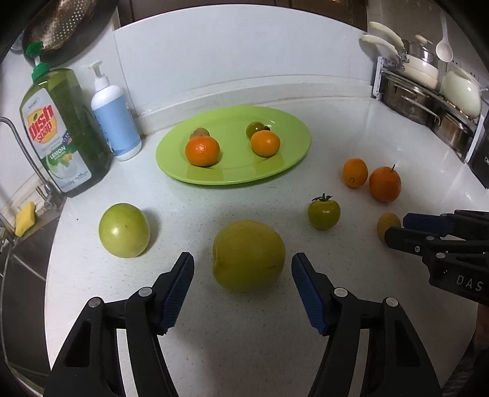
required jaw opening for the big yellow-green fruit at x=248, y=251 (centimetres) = 4.5
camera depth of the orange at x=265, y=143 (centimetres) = 21.0
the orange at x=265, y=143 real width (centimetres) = 3.5
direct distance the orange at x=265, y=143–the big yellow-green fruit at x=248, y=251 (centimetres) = 14.6
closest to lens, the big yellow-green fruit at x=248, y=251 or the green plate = big yellow-green fruit
